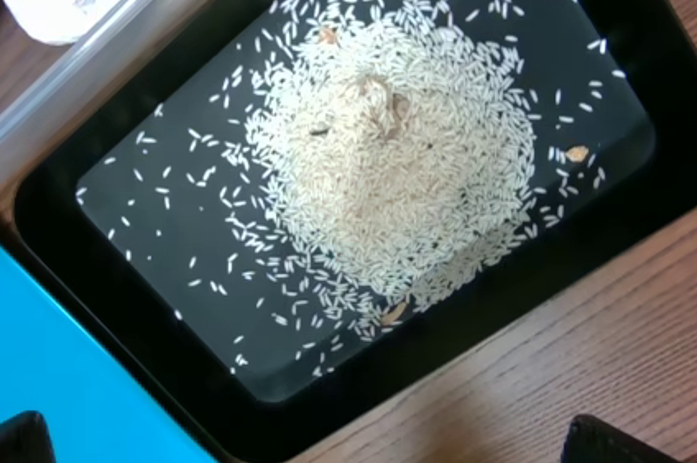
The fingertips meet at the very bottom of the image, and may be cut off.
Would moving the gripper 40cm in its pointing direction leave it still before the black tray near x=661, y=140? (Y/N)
N
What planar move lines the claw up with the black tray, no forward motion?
Right 16.6cm; up 1.4cm
